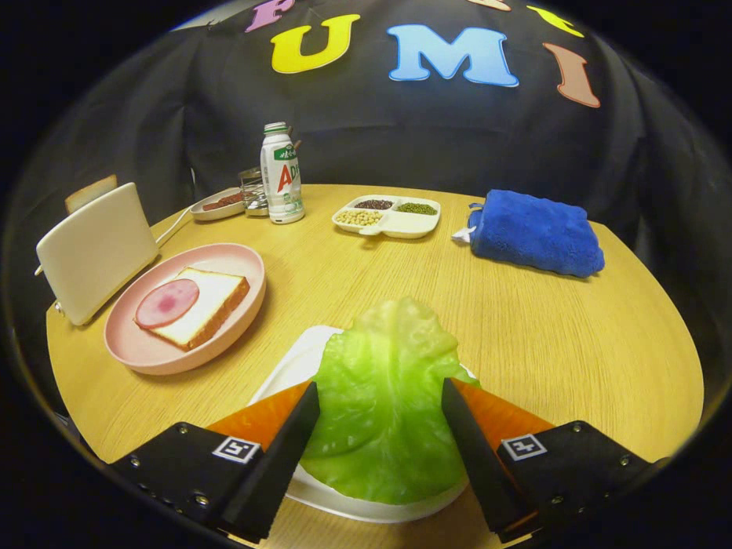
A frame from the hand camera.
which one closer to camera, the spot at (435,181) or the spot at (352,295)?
spot at (352,295)
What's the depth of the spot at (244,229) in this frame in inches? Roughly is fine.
17
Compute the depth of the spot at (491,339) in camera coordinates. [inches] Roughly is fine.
7
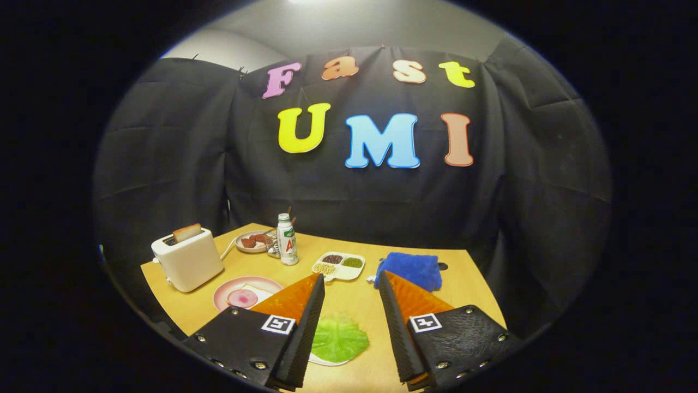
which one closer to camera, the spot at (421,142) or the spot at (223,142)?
spot at (421,142)
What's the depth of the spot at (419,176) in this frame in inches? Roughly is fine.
22
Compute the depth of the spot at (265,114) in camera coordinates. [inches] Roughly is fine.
26
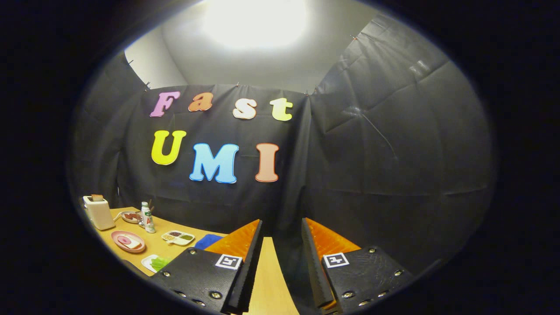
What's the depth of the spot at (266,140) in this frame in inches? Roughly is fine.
27
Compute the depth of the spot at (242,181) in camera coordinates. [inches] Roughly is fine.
25
